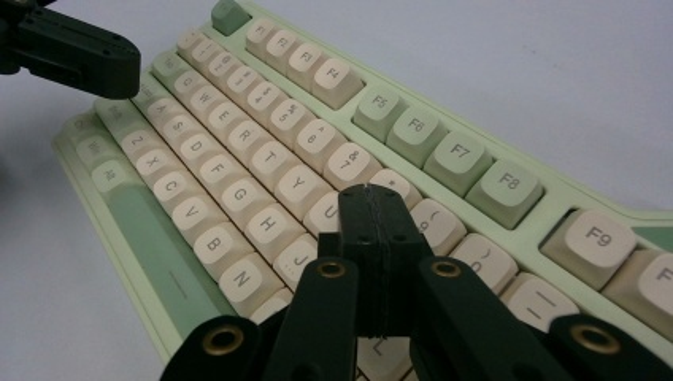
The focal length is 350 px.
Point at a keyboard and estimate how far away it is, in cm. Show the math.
Position in the image: (211, 162)
Opposite edges: (70, 178), (576, 183)
Span in pixels = √((576 − 70)² + (183 − 178)²) = 506 px
Real span ≈ 22.1 cm
Depth = focal length × real span / span in pixels = 350 × 22.1 / 506 = 15.3 cm
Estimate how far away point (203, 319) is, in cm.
11.5
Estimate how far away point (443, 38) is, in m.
0.209
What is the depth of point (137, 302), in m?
0.129
